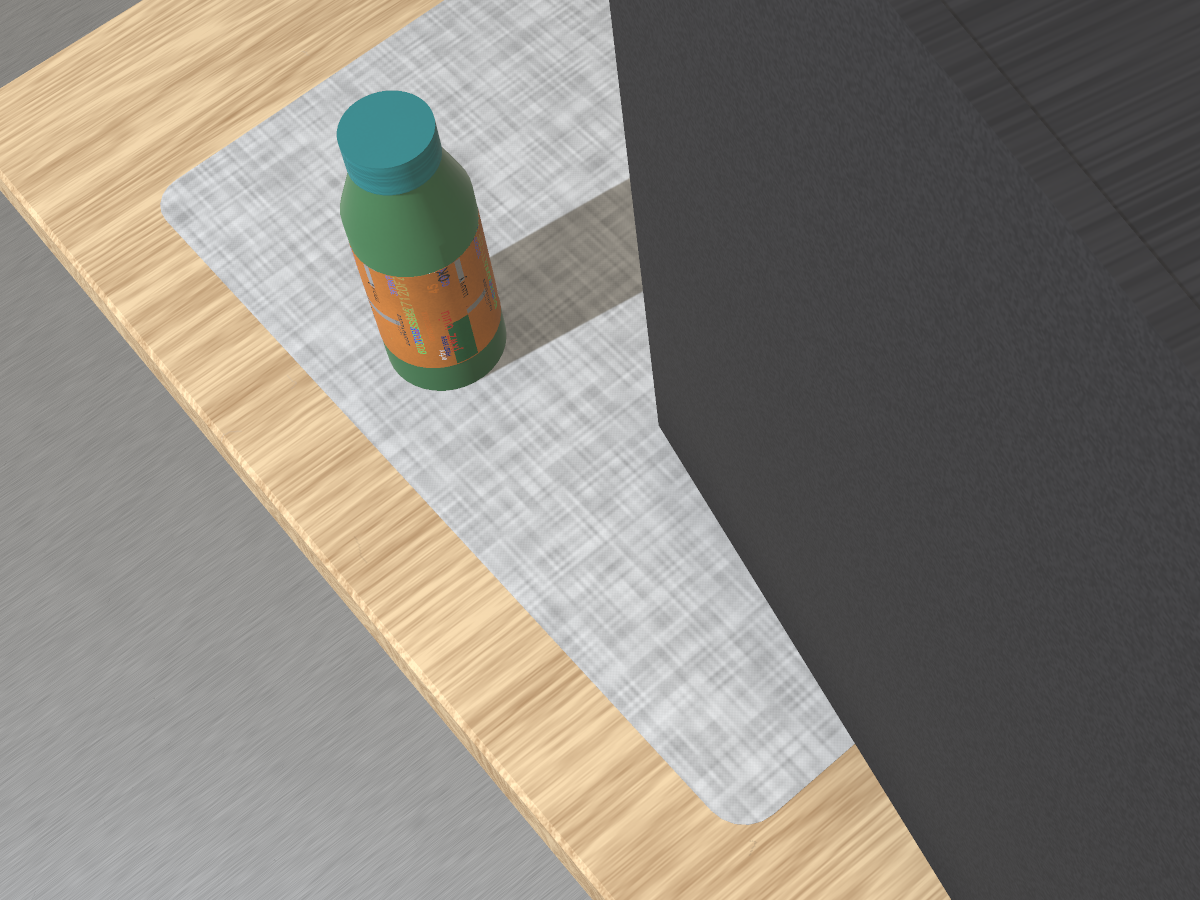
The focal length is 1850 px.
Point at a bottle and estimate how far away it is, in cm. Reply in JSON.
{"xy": [418, 244], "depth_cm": 57.4}
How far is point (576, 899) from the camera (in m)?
1.484
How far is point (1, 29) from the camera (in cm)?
201.6
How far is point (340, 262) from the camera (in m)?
0.677
